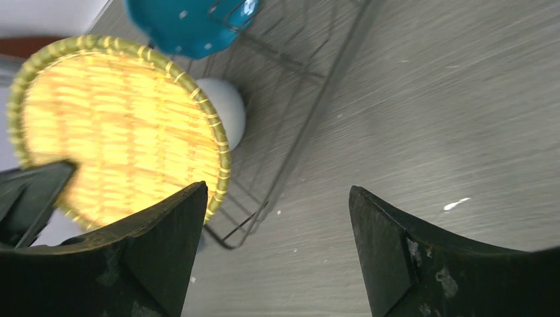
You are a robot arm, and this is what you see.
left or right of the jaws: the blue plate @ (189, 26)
Left.
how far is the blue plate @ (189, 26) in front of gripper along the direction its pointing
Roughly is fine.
Around 27 centimeters.
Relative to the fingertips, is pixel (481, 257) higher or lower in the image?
Lower.
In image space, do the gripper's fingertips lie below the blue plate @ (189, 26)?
Yes.
